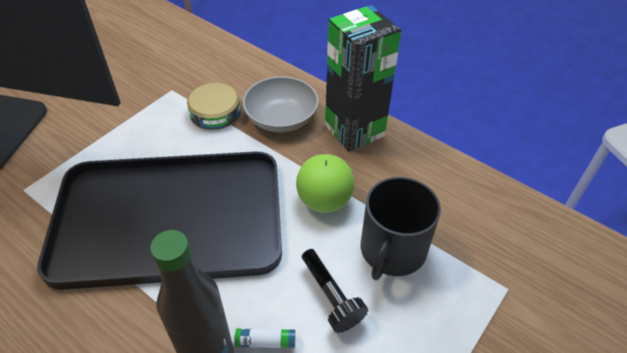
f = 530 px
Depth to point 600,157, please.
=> Approximately 1.488 m.
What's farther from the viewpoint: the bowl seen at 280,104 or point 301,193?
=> The bowl seen at 280,104.
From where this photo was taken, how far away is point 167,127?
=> Approximately 0.858 m.
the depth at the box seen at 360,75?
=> Approximately 0.721 m.
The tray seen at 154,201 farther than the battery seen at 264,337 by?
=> Approximately 0.150 m.
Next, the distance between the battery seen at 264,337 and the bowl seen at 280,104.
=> Approximately 0.424 m.
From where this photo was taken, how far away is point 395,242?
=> Approximately 0.626 m.
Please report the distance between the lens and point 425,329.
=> Approximately 0.634 m.
